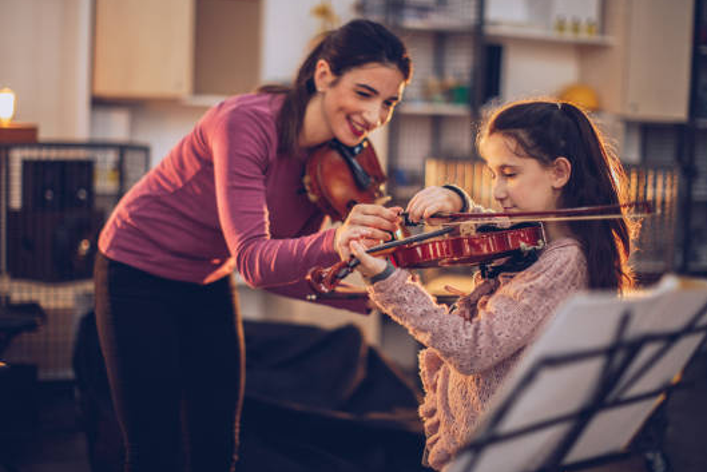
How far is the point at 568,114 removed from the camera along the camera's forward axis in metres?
1.31

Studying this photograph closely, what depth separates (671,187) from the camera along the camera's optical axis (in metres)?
2.90

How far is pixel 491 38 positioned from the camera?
177 inches

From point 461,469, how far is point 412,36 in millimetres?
3787

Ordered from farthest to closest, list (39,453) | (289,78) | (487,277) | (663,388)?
1. (289,78)
2. (39,453)
3. (487,277)
4. (663,388)

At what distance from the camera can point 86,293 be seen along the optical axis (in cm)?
262

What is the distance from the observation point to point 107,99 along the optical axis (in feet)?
12.8

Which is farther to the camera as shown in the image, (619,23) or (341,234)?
(619,23)

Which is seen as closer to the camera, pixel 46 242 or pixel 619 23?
pixel 46 242

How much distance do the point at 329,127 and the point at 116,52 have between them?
2.32 m

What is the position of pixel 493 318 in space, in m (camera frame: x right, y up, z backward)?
(0.20, -0.12, -1.16)

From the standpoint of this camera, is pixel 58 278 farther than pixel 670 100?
No

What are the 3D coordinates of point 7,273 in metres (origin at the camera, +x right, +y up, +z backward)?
(-1.17, -0.13, -2.70)

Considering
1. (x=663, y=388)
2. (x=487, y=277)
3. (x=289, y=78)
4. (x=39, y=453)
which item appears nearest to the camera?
(x=663, y=388)

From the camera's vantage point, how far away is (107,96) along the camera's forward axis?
148 inches

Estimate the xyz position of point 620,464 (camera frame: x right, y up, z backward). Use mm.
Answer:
(901, -770, -2722)

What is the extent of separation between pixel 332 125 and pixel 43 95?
2664 millimetres

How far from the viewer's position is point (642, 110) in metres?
4.38

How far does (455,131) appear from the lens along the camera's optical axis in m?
4.57

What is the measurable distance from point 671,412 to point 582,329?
2810 mm

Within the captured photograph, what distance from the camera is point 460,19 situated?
4.24 meters

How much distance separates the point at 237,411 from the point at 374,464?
88 centimetres

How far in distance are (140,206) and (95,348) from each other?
2.50 ft
